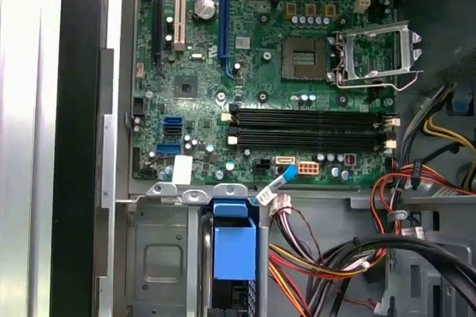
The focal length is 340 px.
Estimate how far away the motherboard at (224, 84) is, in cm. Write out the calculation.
Actual size ≈ 23.0 cm
Opposite edges: (133, 84), (378, 84)
Size in pixels = 378 - 133 = 245 px
Distance = focal length * actual size / size in pixels = 340 * 23.0 / 245 = 31.9 cm
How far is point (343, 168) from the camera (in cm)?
31.8
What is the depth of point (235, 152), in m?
0.317
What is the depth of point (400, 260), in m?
0.274
